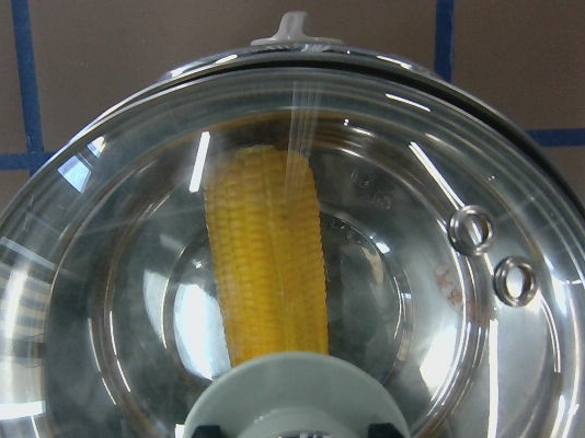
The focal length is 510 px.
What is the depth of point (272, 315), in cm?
21.9
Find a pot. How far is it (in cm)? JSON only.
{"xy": [91, 333], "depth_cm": 23.5}
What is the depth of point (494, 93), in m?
0.288
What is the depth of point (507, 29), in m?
0.281
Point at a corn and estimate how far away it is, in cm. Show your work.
Position in the image: (261, 203)
Edge pixels: (214, 260), (320, 245)
Apparent size = sqrt((320 - 214)^2 + (260 - 245)^2) = 107 px
Actual size: about 4.8 cm
Depth = focal length * actual size / apparent size = 510 * 4.8 / 107 = 22.9 cm
